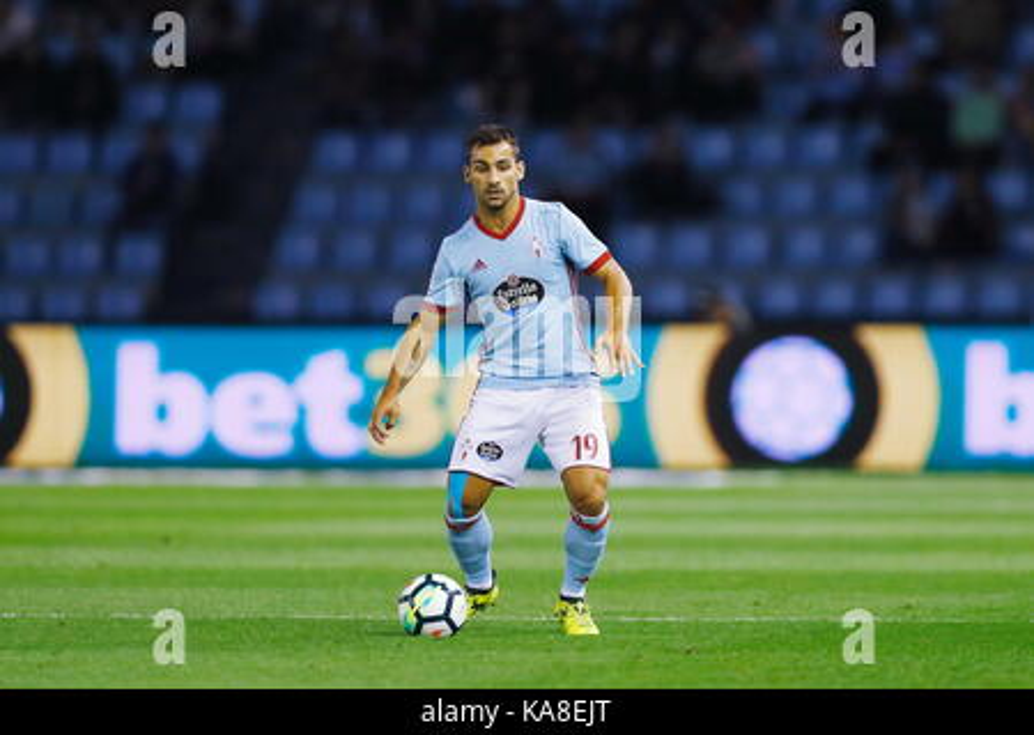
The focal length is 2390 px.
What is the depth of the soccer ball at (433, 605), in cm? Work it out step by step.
Opposite edges: (396, 605), (470, 605)
True span ≈ 30.8 cm
Apparent span = 470 - 396 = 74 px
Depth = focal length · true span / apparent span = 2390 · 30.8 / 74 = 994.8 cm
